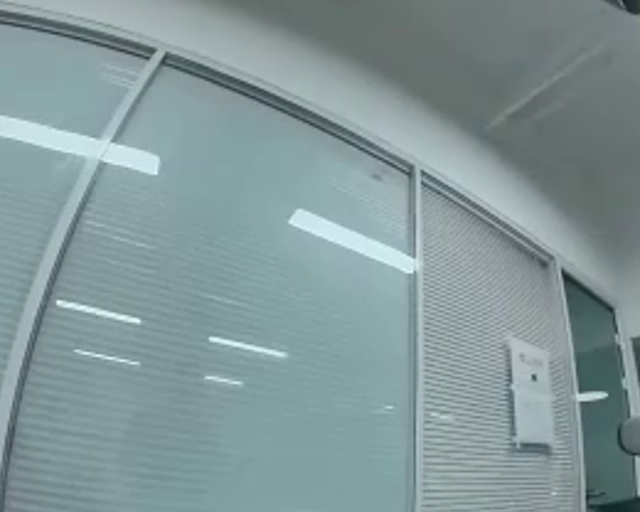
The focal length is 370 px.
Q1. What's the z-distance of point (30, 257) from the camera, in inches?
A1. Around 32.2in.

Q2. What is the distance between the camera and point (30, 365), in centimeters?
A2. Close to 71.0cm.

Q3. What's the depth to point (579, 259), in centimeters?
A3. Around 219.3cm.

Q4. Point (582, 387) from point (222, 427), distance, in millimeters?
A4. It's about 1945mm.

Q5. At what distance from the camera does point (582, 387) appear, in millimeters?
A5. I'd say 1685mm.

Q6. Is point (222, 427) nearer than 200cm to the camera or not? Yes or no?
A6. yes

